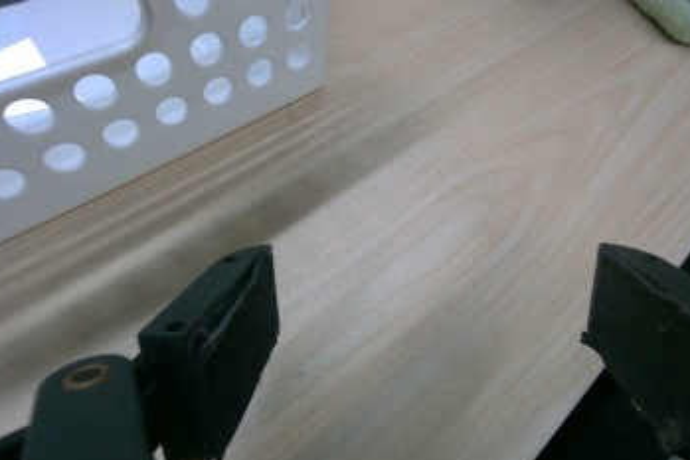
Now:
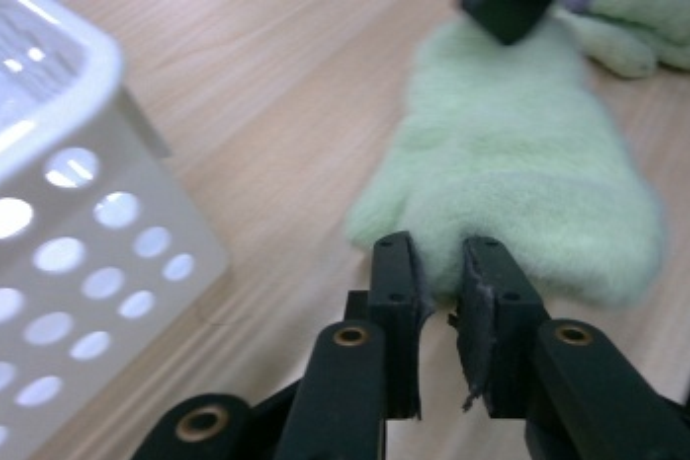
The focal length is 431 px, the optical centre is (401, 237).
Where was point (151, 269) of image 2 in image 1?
[283, 42]
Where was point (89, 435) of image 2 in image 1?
[186, 177]
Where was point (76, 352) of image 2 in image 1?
[207, 89]
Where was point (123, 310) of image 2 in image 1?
[250, 71]
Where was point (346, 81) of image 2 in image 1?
out of view
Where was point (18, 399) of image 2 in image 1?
[158, 108]
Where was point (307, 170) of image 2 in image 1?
[396, 35]
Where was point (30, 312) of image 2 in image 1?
[205, 23]
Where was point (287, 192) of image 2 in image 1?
[377, 46]
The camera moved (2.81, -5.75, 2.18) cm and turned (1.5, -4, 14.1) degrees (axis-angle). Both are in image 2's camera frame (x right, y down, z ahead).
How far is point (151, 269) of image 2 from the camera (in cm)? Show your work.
Match in image 1: (283, 42)
Lens distortion: small
Corrected for the turn = (283, 42) rotated by (-1.5, 4, -14.1) degrees = (275, 89)
Shift in y = 89 − 269 = -180 px
Pixels from centre = 89 − 237 = -148 px
Depth = (focal length × move down − pixels from centre × move ahead) ÷ shift = (431 × (-5.75) − (-148) × 2.18) ÷ (-180) = (-2478.25 − (-322.64)) ÷ (-180) = -2155.61 ÷ (-180) = 12.0 cm
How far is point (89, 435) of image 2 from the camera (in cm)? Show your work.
Match in image 1: (186, 177)
Lens distortion: small
Corrected for the turn = (186, 177) rotated by (-1.5, 4, -14.1) degrees = (216, 239)
Shift in y = 239 − 435 = -196 px
Pixels from centre = 239 − 237 = 2 px
Depth = (focal length × move down − pixels from centre × move ahead) ÷ shift = (431 × (-5.75) − 2 × 2.18) ÷ (-196) = (-2478.25 − 4.36) ÷ (-196) = -2482.61 ÷ (-196) = 12.7 cm
